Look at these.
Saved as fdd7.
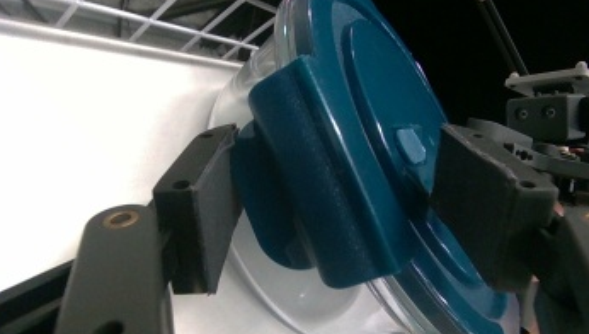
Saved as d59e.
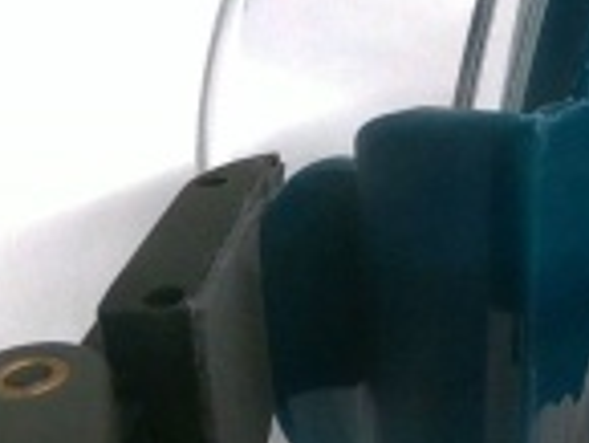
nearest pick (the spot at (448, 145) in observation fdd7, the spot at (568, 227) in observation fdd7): the spot at (568, 227) in observation fdd7
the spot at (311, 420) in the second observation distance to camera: 0.105 m
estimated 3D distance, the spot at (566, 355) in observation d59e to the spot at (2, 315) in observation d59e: 0.108 m
